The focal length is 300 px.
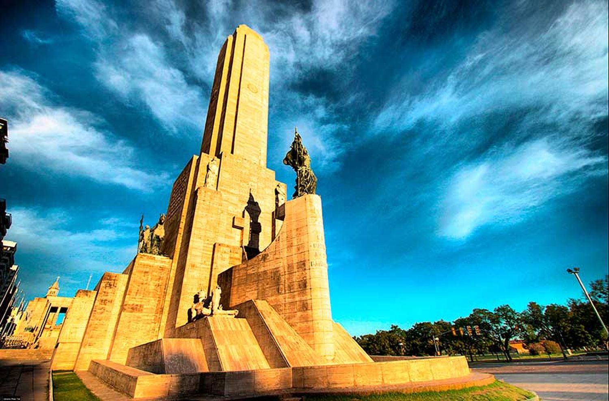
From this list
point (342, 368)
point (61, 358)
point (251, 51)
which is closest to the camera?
point (342, 368)

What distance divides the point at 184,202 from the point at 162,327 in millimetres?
9582

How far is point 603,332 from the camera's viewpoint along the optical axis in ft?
101

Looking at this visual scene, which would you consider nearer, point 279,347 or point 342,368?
point 342,368

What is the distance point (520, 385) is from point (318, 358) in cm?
945

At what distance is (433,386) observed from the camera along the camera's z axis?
26.8 ft

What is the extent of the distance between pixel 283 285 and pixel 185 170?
18.1m

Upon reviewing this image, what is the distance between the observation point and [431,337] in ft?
166

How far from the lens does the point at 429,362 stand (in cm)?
927

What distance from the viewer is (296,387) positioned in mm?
9352

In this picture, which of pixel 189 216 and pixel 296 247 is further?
pixel 189 216

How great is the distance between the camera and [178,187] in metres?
28.5

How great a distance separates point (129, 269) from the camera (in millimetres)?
22047

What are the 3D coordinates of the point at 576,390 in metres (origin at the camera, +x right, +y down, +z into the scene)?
(9.25, 6.45, 10.15)

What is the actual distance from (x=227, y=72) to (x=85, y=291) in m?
25.9

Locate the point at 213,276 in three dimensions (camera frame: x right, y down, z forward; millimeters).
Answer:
(-6062, 5036, 19859)

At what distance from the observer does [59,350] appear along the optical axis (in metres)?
19.8

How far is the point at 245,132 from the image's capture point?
98.1 ft

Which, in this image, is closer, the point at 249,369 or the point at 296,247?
the point at 249,369

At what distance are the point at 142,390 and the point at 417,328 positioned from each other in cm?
5596

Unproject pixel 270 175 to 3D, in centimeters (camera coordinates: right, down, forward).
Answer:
(-328, -239, 2856)

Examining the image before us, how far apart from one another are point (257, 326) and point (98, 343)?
528 inches

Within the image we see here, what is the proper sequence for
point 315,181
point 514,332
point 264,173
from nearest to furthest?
point 315,181, point 264,173, point 514,332
